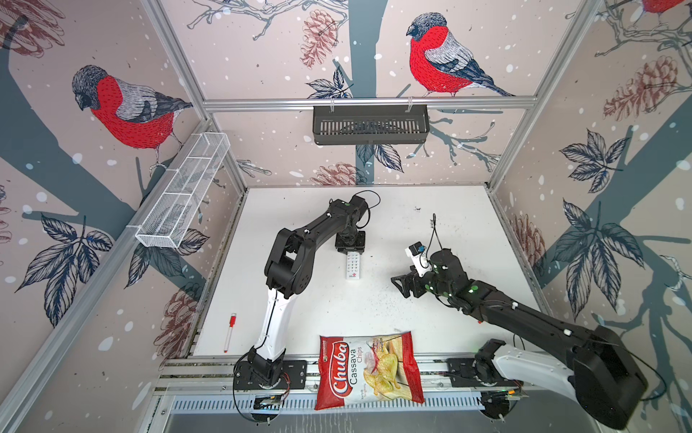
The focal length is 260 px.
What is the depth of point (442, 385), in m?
0.726
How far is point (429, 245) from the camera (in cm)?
73.8
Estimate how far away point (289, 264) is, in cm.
58.8
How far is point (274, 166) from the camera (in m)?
1.233
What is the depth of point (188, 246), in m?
0.910
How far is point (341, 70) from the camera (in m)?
0.910
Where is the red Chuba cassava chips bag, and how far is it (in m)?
(353, 371), 0.714 m
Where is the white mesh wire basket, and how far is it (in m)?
(171, 211), 0.749 m
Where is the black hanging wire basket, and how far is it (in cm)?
(331, 126), 97.3 cm
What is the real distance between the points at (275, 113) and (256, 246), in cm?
53.2
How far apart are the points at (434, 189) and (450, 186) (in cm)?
7.5
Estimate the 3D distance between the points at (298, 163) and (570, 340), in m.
1.078
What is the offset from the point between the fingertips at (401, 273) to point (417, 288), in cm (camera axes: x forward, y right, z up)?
-10.4, 2.8, -1.6
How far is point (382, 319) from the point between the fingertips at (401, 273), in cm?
16.5
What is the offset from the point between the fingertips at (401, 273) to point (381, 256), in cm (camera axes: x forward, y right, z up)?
16.5, -4.6, 2.7
